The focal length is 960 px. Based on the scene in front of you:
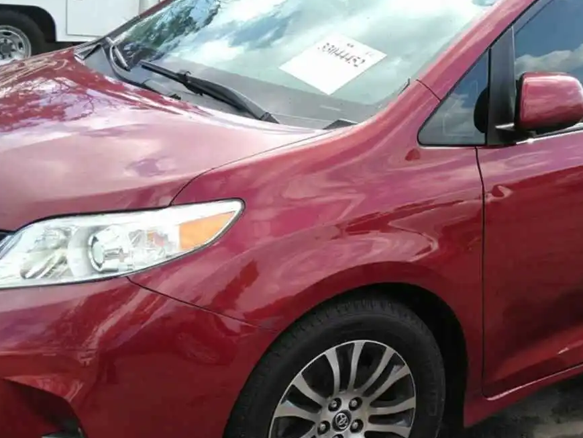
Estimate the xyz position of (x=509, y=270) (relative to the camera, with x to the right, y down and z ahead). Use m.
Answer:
(0.69, 0.16, 3.01)

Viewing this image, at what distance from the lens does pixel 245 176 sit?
260 centimetres

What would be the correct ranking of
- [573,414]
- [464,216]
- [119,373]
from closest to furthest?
1. [119,373]
2. [464,216]
3. [573,414]

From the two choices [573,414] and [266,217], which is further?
[573,414]

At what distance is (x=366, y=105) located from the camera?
2.94 meters

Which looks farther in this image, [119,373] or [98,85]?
[98,85]

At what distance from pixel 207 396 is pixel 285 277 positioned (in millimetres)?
363

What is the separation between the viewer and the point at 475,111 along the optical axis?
2963mm

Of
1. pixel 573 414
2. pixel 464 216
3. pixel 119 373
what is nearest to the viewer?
pixel 119 373

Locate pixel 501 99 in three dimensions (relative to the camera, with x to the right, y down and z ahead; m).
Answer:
(0.66, -0.38, 3.00)

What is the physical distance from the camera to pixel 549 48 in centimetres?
316

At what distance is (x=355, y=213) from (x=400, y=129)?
0.33 m

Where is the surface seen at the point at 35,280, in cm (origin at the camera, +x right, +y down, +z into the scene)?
(-62, 15, 247)

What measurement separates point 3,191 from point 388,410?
125 centimetres

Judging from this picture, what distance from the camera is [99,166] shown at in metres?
2.68

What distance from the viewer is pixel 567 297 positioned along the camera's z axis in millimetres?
3216

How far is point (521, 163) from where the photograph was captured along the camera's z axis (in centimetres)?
300

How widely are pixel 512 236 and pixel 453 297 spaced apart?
29 centimetres

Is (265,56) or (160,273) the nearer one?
(160,273)

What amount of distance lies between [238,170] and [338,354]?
59 centimetres

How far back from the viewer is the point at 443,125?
9.55ft

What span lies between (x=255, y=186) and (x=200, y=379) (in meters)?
0.52

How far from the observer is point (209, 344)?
8.10 ft
